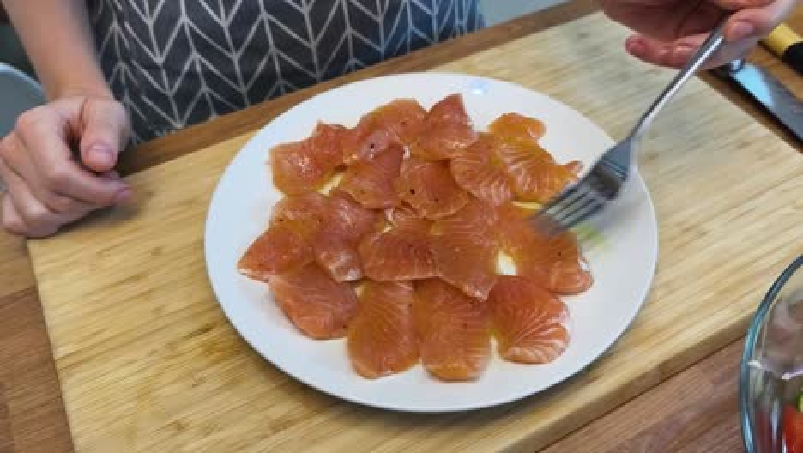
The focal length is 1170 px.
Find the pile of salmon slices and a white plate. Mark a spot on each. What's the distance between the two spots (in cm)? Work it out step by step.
Pile of salmon slices: pixel (421, 242), depth ~ 69.9 cm
White plate: pixel (416, 386), depth ~ 64.5 cm
Offset across the image ~ 7.9 cm
Depth offset = 69.9 - 64.5 = 5.4 cm
Straight-line distance = sqrt(offset across the image**2 + depth offset**2) = sqrt(7.9**2 + 5.4**2) = 9.6 cm
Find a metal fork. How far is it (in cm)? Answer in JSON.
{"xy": [616, 157], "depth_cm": 73.3}
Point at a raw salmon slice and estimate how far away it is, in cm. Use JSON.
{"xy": [452, 332], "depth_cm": 66.0}
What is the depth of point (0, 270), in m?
0.750
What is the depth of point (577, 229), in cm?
72.0
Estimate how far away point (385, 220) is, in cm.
74.1
